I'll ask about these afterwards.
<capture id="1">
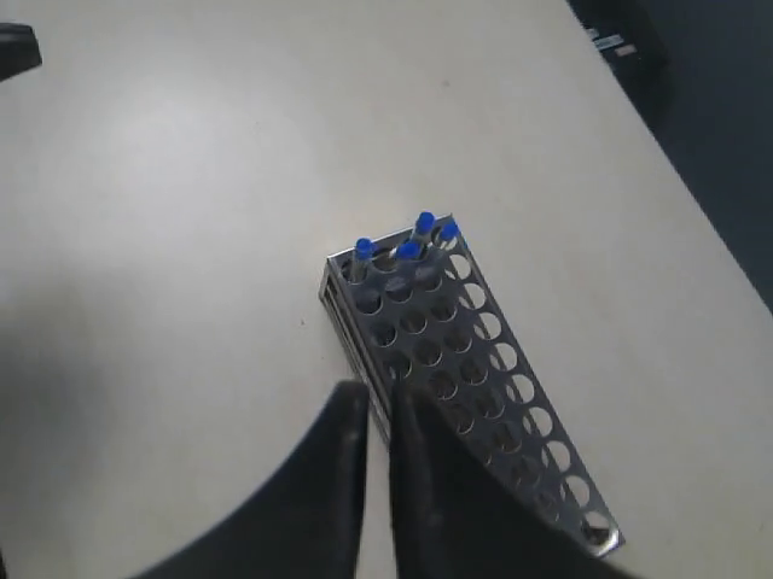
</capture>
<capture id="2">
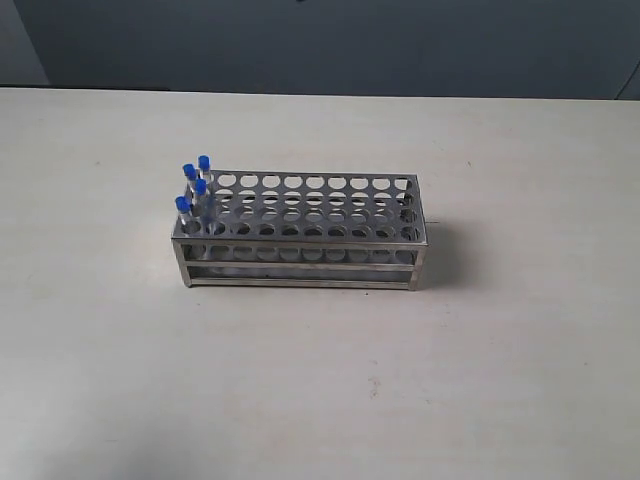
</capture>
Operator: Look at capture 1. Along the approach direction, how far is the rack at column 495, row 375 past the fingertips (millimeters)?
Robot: 280
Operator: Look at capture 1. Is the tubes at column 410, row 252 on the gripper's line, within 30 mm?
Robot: no
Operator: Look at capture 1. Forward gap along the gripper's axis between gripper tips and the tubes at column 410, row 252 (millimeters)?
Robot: 323
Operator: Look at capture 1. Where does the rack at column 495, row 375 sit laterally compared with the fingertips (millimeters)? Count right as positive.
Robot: 85
